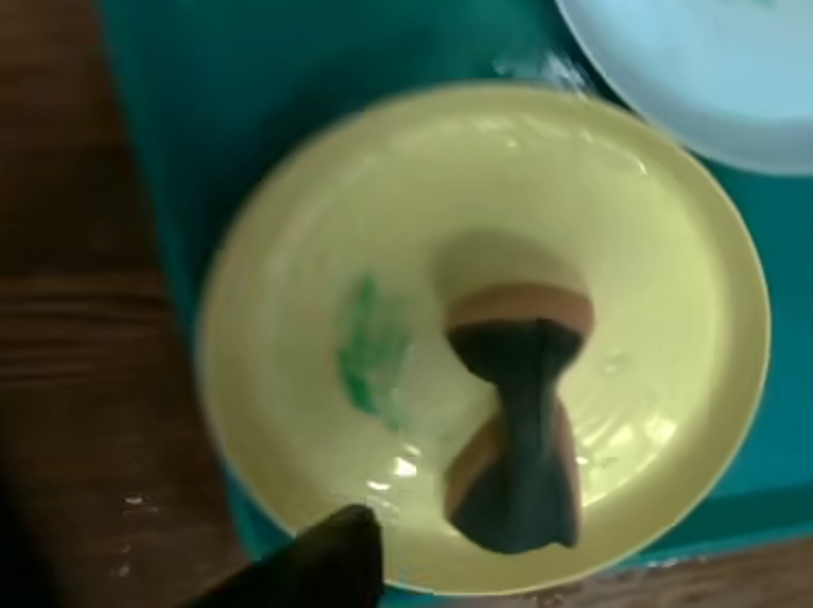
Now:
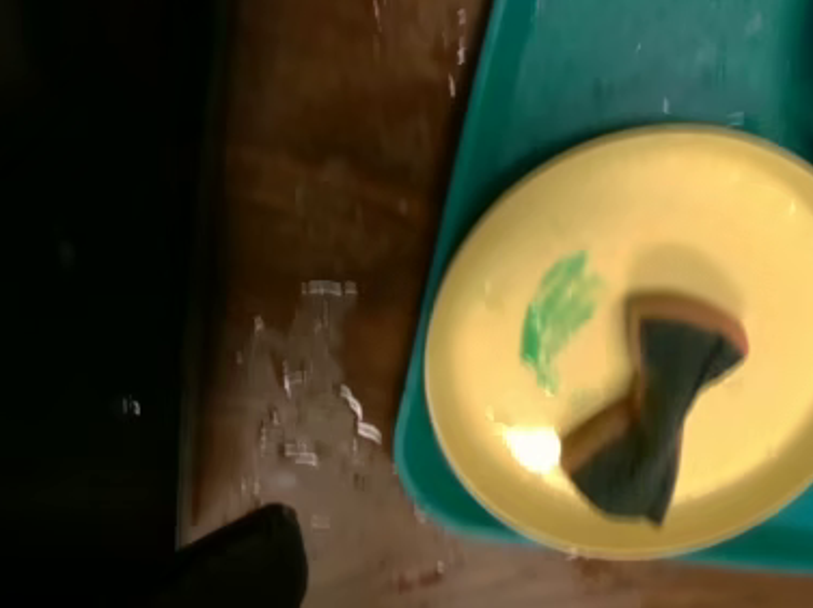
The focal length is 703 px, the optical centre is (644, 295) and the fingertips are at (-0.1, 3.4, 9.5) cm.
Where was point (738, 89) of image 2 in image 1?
[468, 27]
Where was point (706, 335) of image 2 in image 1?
[523, 330]
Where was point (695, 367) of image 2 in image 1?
[530, 367]
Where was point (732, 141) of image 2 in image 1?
[470, 93]
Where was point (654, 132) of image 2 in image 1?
[369, 115]
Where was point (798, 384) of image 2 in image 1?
[690, 339]
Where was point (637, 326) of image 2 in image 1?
[466, 336]
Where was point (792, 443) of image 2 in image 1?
[709, 405]
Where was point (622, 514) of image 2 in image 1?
[524, 550]
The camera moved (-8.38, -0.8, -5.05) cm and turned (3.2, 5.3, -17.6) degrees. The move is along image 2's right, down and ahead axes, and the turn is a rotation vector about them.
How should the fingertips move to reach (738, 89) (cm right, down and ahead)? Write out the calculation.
Match in image 1: (468, 27)
Lens distortion: small
Corrected for the turn = (468, 27) rotated by (-3.2, -5.3, 17.6) degrees = (487, 15)
Parallax in x = 487 - 738 = -251 px
Pixels from centre = 487 - 644 = -157 px
Depth = (focal length * move right - pixels from centre * move ahead) / parallax = (703 * (-8.38) - (-157) * (-5.05)) / (-251) = (-5891.14 - 792.85) / (-251) = -6683.99 / (-251) = 26.6 cm
Right of the camera = (x - centre x) * depth / focal length = (738 - 644) * 26.6 / 703 = 3.6 cm
Down from the camera = (y - centre y) * depth / focal length = (89 - 295) * 26.6 / 703 = -7.8 cm
From the fingertips = (right, down, depth) - fingertips = (3.6, -7.8, 26.6) - (-0.1, 3.4, 9.5) = (3.7, -11.2, 17.1) cm
Between the fingers? no
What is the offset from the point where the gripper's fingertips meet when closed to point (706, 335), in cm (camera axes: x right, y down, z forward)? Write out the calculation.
Match in image 1: (523, 330)
Lens distortion: small
Corrected for the turn = (523, 330) rotated by (-3.2, -5.3, 17.6) degrees = (444, 321)
Parallax in x = 444 - 706 = -262 px
Pixels from centre = 444 - 644 = -200 px
Depth = (focal length * move right - pixels from centre * move ahead) / parallax = (703 * (-8.38) - (-200) * (-5.05)) / (-262) = (-5891.14 - 1010) / (-262) = -6901.14 / (-262) = 26.3 cm
Right of the camera = (x - centre x) * depth / focal length = (706 - 644) * 26.3 / 703 = 2.3 cm
Down from the camera = (y - centre y) * depth / focal length = (335 - 295) * 26.3 / 703 = 1.5 cm
From the fingertips = (right, down, depth) - fingertips = (2.3, 1.5, 26.3) - (-0.1, 3.4, 9.5) = (2.4, -1.9, 16.8) cm
Between the fingers? no
